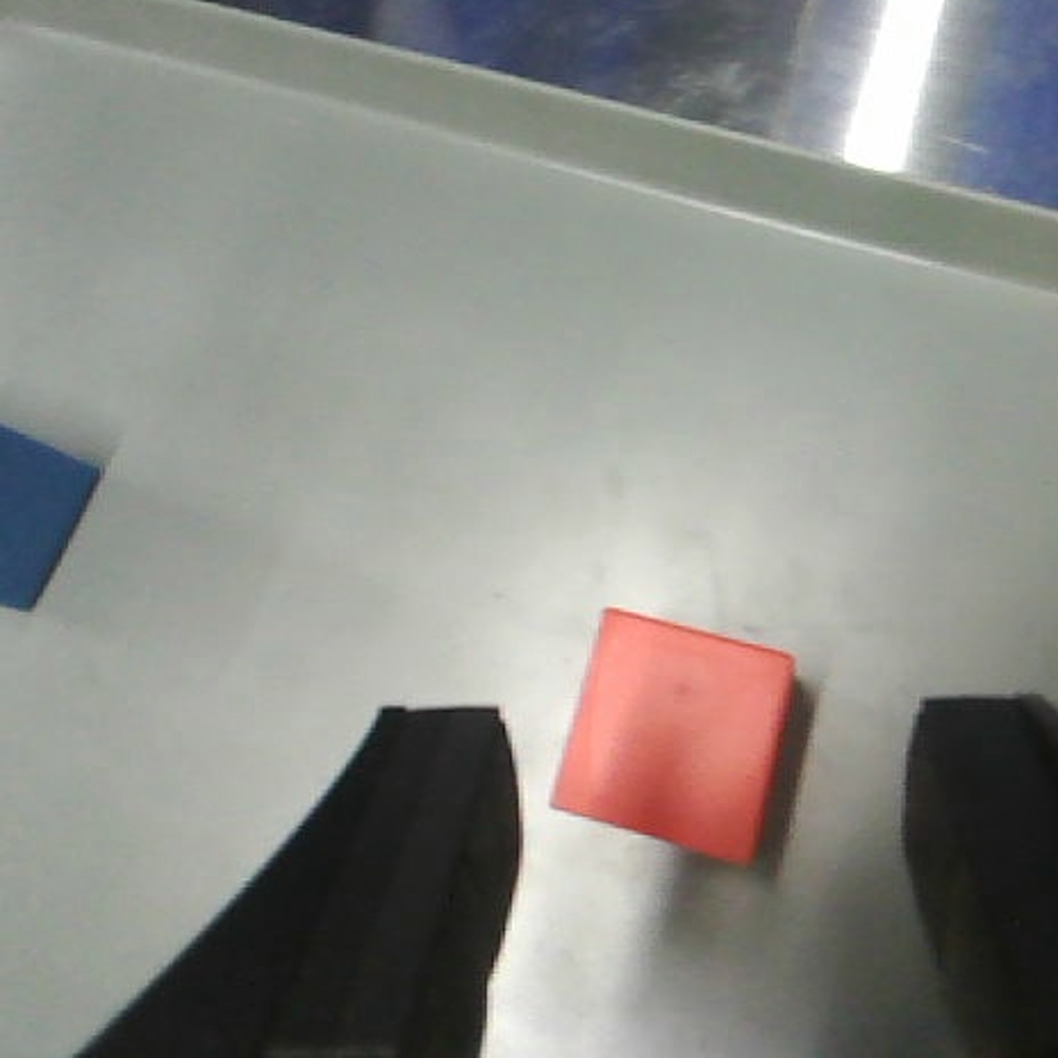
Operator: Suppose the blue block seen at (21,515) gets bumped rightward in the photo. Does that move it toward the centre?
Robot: yes
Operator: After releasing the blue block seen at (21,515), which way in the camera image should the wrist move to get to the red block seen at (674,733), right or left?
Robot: right
